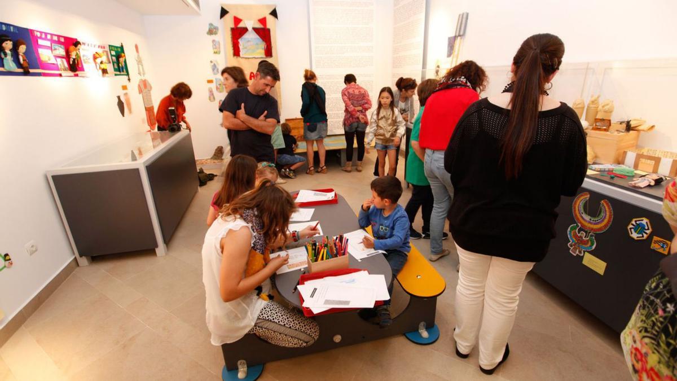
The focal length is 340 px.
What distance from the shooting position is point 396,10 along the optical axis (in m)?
6.41

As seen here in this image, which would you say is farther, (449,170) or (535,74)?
(449,170)

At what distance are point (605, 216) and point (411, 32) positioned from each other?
191 inches

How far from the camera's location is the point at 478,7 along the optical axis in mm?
4109

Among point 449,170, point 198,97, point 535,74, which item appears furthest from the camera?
point 198,97

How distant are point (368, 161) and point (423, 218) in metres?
2.97

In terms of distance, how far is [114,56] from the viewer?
13.5 feet

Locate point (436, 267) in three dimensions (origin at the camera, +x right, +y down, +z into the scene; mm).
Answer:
(825, 651, 2822)

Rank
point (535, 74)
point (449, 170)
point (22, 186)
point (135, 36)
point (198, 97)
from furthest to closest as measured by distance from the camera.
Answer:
point (198, 97) > point (135, 36) > point (22, 186) > point (449, 170) > point (535, 74)

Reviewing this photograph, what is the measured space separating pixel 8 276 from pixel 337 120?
220 inches

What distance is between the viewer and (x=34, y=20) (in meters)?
2.68

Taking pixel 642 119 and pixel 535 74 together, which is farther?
pixel 642 119

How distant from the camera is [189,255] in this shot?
10.2 feet

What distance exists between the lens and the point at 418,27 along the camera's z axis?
555 centimetres

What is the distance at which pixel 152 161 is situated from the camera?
298 centimetres

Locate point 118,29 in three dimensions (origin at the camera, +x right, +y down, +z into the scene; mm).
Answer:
(-2908, -2130, 4422)

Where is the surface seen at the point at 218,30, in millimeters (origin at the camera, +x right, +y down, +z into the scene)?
(-2161, -2875, 6012)

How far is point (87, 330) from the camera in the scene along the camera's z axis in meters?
2.20

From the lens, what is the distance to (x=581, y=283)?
2.13 meters

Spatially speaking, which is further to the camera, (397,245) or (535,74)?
(397,245)

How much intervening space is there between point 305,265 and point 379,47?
239 inches

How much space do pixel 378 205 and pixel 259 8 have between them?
5366 mm

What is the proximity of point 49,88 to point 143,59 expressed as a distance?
117 inches
